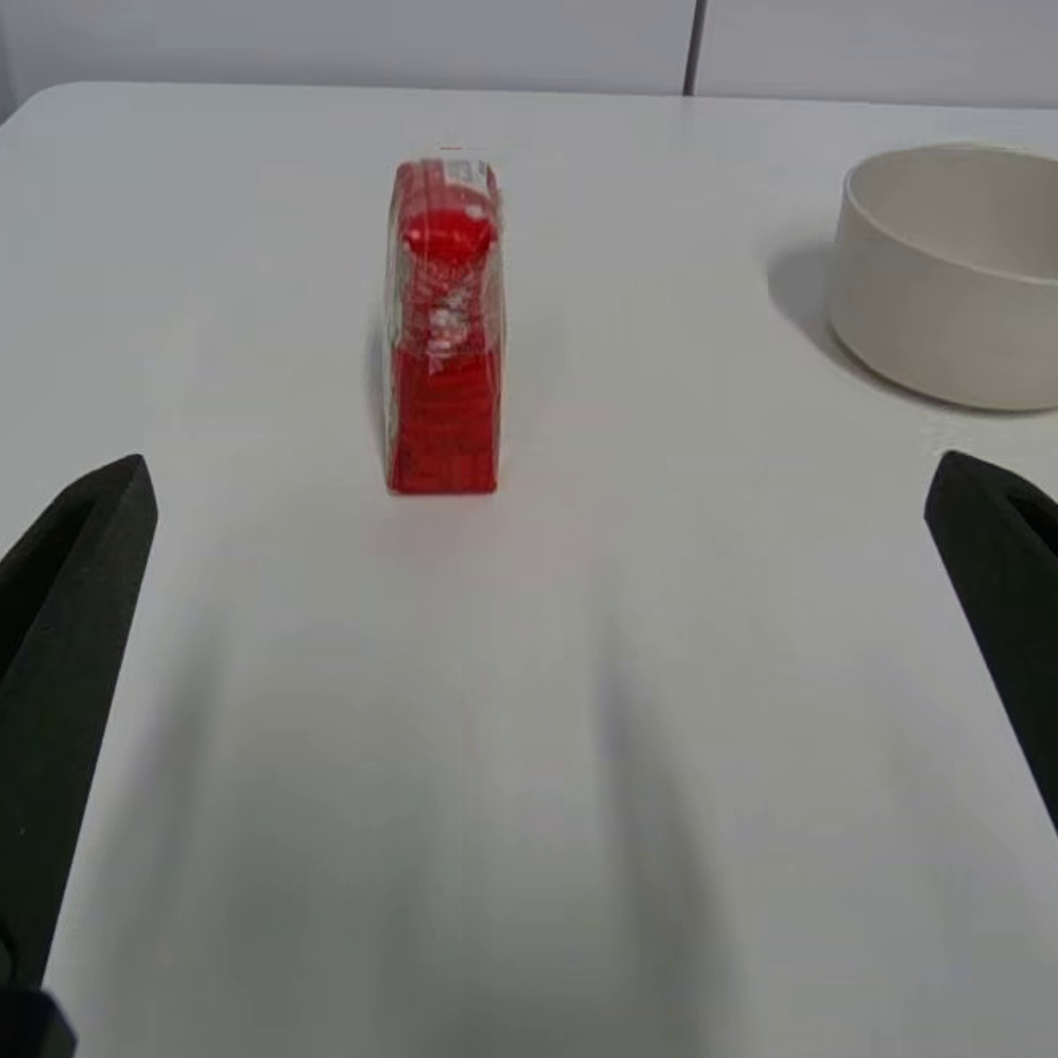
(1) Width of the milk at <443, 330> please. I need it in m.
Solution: Something like 0.03 metres.
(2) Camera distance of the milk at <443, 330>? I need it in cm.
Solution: Depth: 28 centimetres.
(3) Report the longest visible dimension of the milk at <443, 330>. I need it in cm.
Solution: I make the milk at <443, 330> about 10 centimetres.
